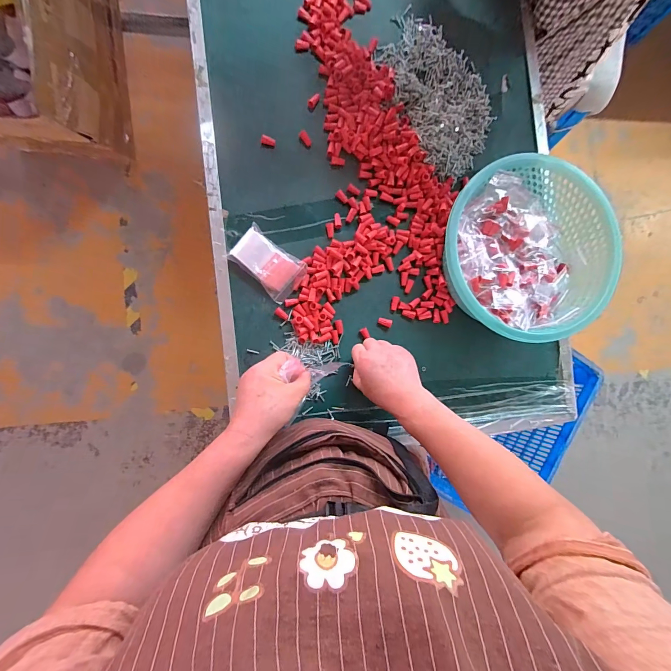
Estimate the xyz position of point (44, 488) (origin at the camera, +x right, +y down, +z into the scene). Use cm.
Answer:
(-100.4, 53.1, 113.1)

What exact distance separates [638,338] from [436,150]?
160.7 cm

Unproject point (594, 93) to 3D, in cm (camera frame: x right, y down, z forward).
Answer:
(71.7, -66.6, 98.4)

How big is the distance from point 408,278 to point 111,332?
1112 millimetres

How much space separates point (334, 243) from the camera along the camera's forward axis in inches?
22.07

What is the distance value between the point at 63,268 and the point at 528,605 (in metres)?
1.51

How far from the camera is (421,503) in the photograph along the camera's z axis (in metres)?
0.32

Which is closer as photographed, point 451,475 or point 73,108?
point 451,475

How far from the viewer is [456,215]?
19.66 inches

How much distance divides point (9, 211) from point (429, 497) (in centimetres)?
155.0

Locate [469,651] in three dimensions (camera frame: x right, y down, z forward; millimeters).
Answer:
(66, 157, 161)

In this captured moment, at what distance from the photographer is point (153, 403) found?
121.3 cm

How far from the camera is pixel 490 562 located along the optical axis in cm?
21.0

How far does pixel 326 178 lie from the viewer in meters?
0.58

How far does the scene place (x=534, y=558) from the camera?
27.6cm

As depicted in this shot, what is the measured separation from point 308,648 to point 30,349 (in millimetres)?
1427

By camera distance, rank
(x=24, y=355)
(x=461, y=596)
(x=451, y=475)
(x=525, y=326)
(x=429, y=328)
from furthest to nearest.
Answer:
(x=24, y=355)
(x=429, y=328)
(x=525, y=326)
(x=451, y=475)
(x=461, y=596)

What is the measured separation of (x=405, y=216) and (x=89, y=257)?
1170 mm

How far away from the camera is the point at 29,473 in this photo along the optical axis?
44.21 inches

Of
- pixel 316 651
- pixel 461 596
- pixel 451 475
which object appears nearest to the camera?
pixel 316 651

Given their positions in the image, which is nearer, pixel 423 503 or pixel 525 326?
pixel 423 503

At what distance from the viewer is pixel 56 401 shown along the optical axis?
1149 mm

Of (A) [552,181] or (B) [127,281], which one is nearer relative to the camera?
(A) [552,181]
